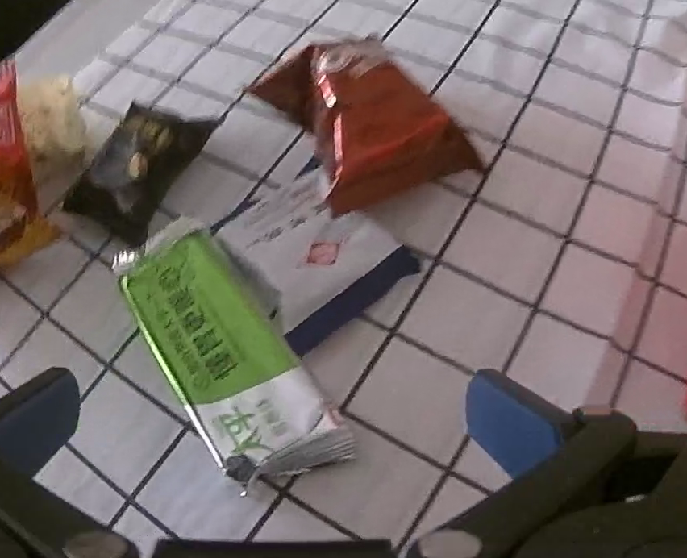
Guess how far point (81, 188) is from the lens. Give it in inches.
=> Around 10.6 inches
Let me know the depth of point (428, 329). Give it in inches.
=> Around 9.4 inches
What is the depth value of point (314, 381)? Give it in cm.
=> Around 21.5 centimetres
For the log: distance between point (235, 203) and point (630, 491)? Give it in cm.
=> Around 23.3 centimetres
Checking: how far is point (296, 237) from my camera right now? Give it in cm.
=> Around 24.7 centimetres
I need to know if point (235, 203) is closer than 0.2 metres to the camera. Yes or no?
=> No
